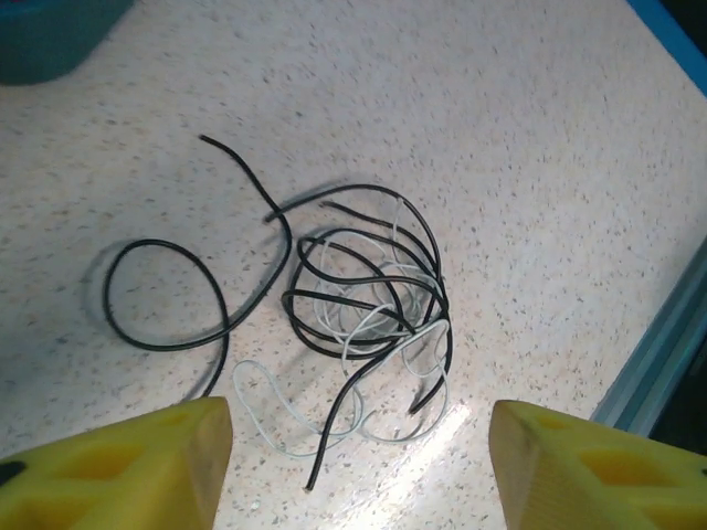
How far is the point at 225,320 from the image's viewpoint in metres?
0.23

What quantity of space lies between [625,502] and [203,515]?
2.78 inches

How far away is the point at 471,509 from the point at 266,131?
0.26 m

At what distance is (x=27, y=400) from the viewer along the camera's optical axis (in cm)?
19.9

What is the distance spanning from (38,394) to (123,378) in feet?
0.12

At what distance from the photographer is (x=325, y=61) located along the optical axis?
0.989 feet

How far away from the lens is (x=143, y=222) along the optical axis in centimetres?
23.6

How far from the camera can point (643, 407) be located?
317mm

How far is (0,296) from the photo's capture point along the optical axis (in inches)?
8.10

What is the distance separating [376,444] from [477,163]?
211 millimetres

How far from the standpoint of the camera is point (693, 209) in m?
0.39

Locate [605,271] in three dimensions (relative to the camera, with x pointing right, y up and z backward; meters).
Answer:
(0.200, -0.005, -0.339)

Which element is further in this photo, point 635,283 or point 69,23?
point 635,283

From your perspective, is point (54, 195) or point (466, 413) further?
point (466, 413)

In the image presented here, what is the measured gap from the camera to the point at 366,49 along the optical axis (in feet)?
1.04

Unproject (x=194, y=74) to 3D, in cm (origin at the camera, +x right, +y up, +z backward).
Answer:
(-9.9, 11.9, -26.7)

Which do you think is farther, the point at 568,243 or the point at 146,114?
the point at 568,243
